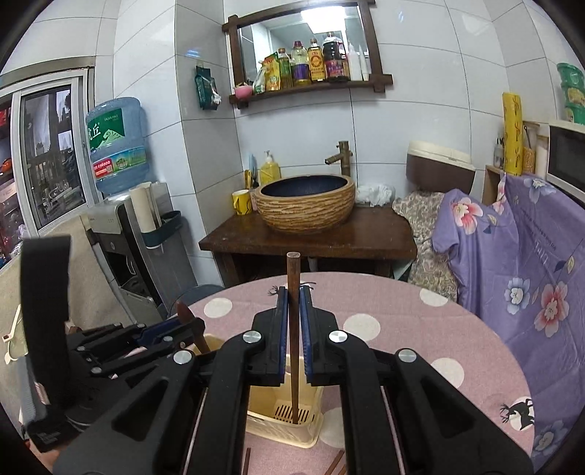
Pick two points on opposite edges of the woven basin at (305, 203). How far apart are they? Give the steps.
Real size: about 33.4 cm
Edges: (258, 207), (353, 200)
Size in pixels = sqrt((353 - 258)^2 + (207 - 200)^2) = 95 px
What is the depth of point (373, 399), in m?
0.046
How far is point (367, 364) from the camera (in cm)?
6.1
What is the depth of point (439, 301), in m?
0.398
